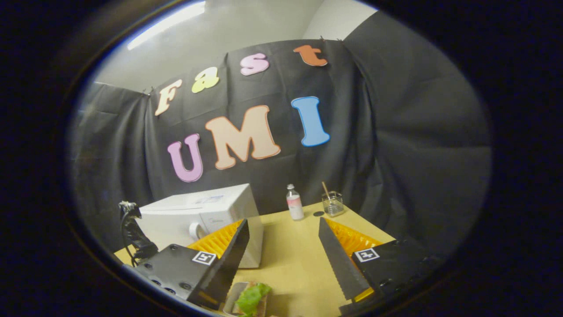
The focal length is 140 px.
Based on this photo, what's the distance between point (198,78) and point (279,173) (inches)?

The distance is about 37.5 inches.

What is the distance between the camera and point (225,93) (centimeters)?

Point (225,93) sits about 69.8 centimeters away.

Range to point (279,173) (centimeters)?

That's 72.7 centimeters.

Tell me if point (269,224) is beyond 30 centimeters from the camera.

Yes.

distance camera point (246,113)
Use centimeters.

69.8 centimeters or so.

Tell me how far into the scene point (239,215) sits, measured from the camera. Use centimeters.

Roughly 31.2 centimeters.

